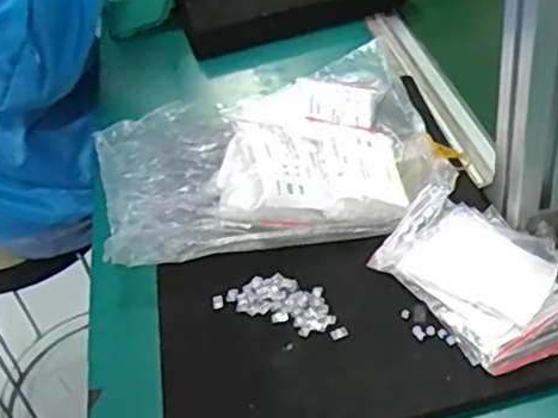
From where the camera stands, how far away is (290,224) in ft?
1.650

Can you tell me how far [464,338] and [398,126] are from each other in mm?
230

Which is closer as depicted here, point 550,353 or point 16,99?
point 550,353

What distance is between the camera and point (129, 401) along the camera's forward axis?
448 mm

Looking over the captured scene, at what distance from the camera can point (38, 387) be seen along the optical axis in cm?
148.6

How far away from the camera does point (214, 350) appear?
0.462 meters

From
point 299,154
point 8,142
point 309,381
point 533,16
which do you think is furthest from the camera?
point 8,142

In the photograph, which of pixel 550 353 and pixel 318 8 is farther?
pixel 318 8

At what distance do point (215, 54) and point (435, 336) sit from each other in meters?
0.480

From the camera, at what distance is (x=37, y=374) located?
4.880 feet

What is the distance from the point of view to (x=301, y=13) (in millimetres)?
788

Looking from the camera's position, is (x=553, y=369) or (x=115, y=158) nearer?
(x=553, y=369)

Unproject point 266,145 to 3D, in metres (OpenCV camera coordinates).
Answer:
(-0.009, -0.047, 0.525)

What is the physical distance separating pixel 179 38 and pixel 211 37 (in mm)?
59

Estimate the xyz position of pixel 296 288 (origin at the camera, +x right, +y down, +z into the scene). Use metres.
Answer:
(0.012, 0.055, 0.478)

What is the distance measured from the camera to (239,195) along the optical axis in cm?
52.2

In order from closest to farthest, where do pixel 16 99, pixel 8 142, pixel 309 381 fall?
pixel 309 381 → pixel 16 99 → pixel 8 142

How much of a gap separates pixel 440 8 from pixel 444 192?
500 millimetres

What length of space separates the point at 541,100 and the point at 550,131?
2.5cm

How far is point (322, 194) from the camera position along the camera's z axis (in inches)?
19.97

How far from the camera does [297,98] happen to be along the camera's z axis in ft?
1.954

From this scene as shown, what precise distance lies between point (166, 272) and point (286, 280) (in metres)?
0.086

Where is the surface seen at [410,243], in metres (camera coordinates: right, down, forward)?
(0.090, 0.024, 0.473)
